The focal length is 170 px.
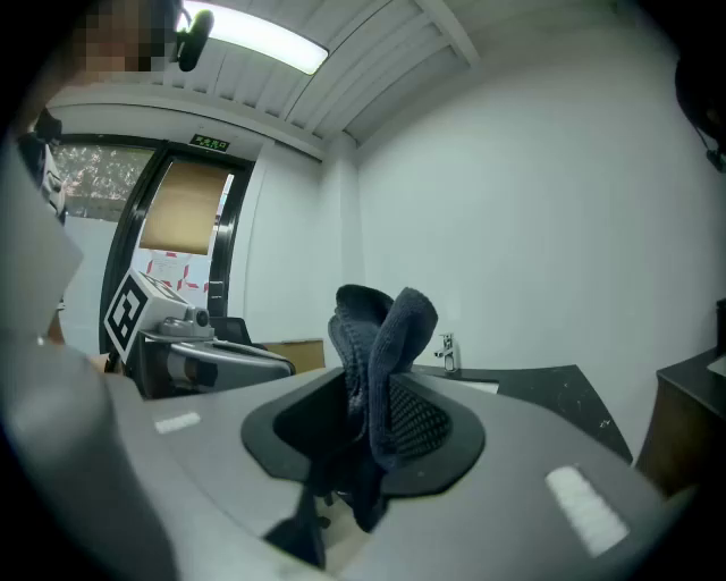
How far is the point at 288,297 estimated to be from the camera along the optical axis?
105.3 cm

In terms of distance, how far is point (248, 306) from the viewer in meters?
0.886

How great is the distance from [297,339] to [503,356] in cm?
107.2

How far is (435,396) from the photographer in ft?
0.215

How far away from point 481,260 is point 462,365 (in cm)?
47.0

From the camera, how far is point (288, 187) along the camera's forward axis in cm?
121.0

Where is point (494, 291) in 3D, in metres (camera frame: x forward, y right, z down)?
(0.609, 0.533, 0.019)

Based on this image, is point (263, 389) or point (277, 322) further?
point (277, 322)

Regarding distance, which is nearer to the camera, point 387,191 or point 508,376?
point 508,376

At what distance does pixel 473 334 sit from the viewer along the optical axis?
2.121ft

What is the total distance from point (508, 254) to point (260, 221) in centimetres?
140.8

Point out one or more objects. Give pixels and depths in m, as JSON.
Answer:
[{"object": "cloth", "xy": [379, 351], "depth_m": 0.100}, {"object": "faucet", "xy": [450, 353], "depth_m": 0.640}]

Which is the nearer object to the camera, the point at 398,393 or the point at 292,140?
the point at 398,393

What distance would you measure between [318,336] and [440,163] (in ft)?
4.355

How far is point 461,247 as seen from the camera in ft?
2.385

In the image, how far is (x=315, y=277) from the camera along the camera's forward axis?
1209 millimetres

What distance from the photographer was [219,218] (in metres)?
1.016

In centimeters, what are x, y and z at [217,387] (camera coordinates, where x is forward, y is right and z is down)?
(9.6, -11.3, 7.8)
